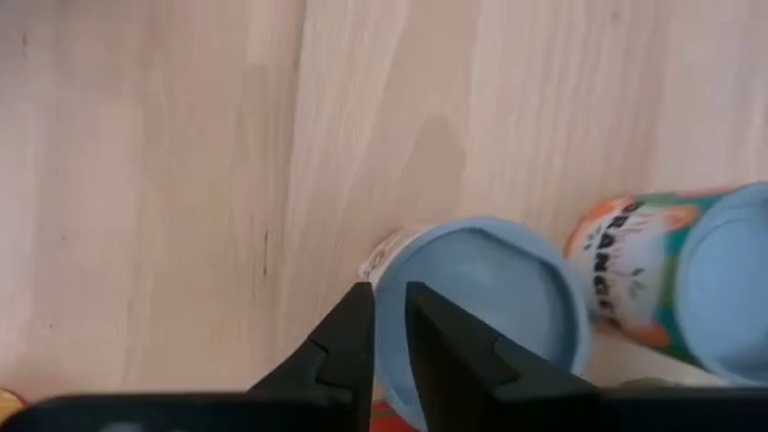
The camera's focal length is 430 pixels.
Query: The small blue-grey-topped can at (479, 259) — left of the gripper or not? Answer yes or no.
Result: No.
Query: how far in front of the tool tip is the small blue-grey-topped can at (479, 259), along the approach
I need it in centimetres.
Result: 2 cm.
